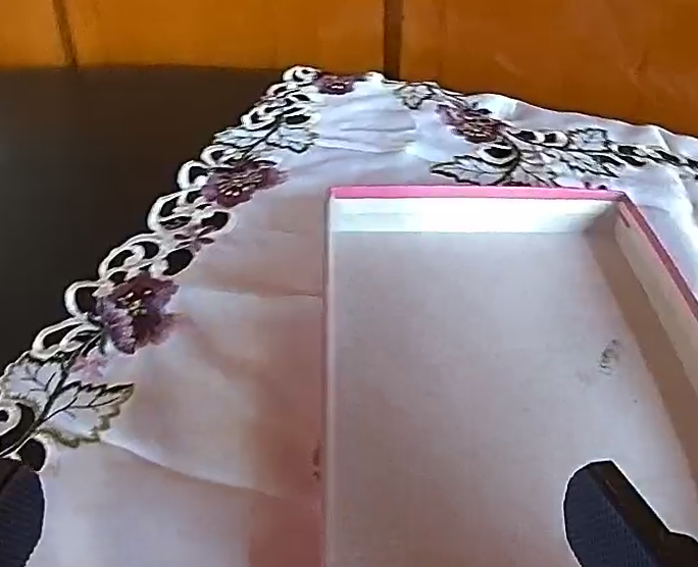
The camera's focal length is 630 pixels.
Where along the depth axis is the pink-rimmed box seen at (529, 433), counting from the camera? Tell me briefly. The camera sees the pink-rimmed box seen at (529, 433) at a depth of 10.4 inches.
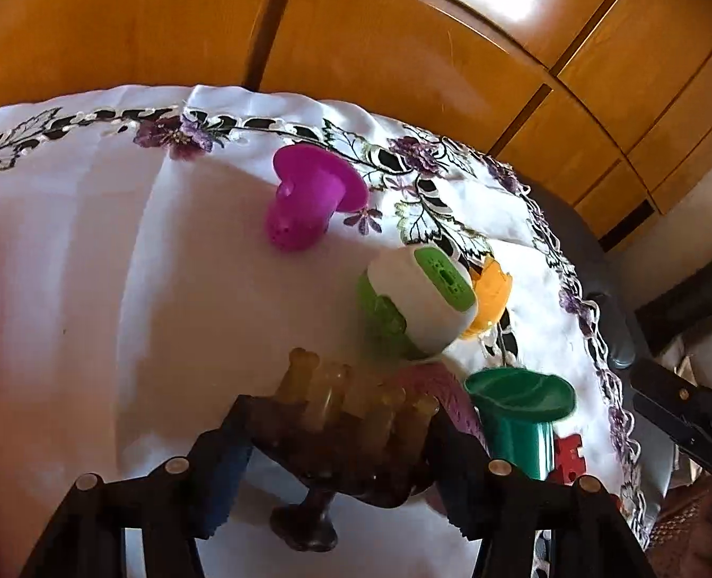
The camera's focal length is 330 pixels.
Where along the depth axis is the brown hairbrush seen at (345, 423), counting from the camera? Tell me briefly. The camera sees the brown hairbrush seen at (345, 423) at a depth of 3.4 inches.
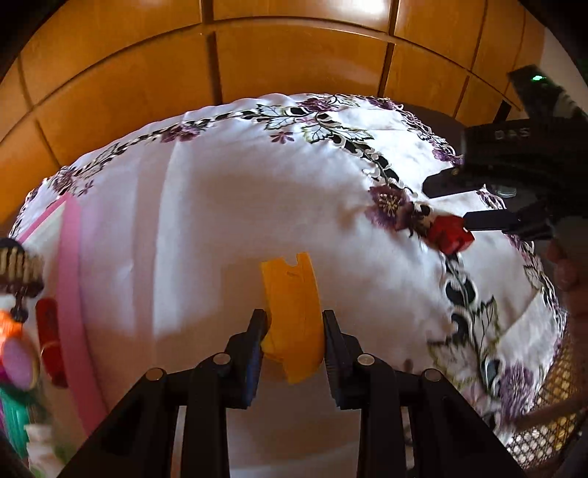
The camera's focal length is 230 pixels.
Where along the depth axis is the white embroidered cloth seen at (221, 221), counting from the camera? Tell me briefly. The camera sees the white embroidered cloth seen at (221, 221) at a depth of 6.6 inches.
